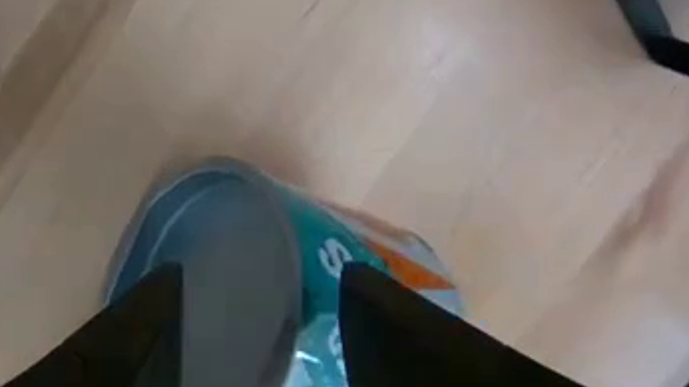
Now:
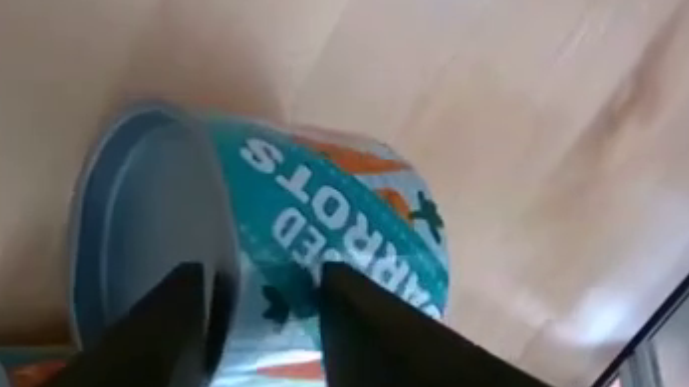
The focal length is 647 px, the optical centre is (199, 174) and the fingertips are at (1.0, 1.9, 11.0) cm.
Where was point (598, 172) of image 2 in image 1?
[608, 283]
